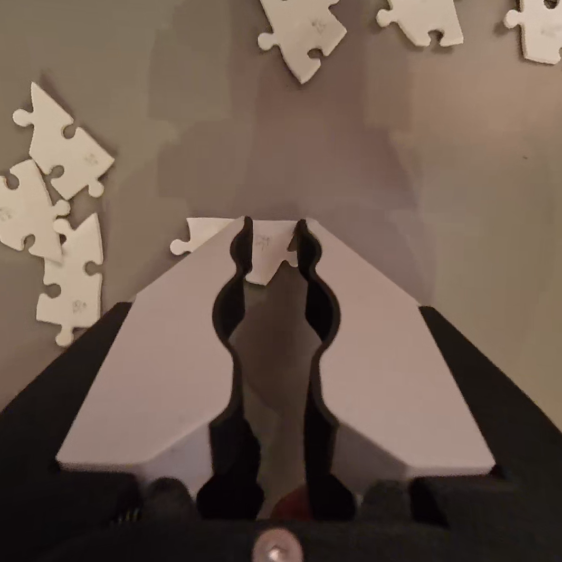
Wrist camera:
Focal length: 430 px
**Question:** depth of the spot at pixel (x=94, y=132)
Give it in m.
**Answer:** About 0.155 meters.

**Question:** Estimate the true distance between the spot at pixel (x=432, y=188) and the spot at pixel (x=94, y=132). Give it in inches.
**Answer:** About 5.0 inches.

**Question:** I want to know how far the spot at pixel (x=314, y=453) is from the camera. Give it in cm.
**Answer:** About 15.2 centimeters.

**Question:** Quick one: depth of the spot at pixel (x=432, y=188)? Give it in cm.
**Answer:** About 15.2 centimeters.

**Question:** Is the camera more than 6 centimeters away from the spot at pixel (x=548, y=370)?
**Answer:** Yes.

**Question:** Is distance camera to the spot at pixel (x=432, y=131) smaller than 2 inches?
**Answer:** No.

